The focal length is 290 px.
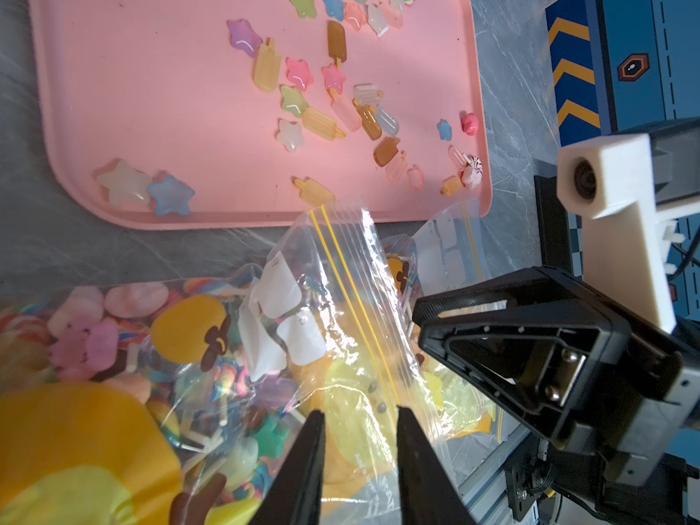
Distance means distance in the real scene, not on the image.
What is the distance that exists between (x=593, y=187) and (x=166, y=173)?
21.6cm

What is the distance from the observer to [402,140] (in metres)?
0.277

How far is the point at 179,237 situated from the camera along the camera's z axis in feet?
0.554

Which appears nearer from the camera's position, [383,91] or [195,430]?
[195,430]

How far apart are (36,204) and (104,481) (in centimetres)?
11.5

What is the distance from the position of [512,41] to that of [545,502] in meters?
0.659

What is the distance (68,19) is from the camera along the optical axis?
143 millimetres

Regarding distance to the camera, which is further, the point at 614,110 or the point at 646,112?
the point at 614,110

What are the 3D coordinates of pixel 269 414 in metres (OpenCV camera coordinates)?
(-0.043, 0.077, 0.163)

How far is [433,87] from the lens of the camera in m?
0.311

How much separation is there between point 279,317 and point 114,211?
93 mm

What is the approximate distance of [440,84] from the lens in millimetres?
318

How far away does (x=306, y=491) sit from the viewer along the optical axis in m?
0.066

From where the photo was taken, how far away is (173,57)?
6.66 inches

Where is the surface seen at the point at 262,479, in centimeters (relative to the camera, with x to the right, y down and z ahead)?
(-4.6, 10.7, 15.9)

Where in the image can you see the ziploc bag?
[344,255]

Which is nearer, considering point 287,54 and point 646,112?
point 287,54

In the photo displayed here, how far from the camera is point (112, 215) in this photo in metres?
0.142
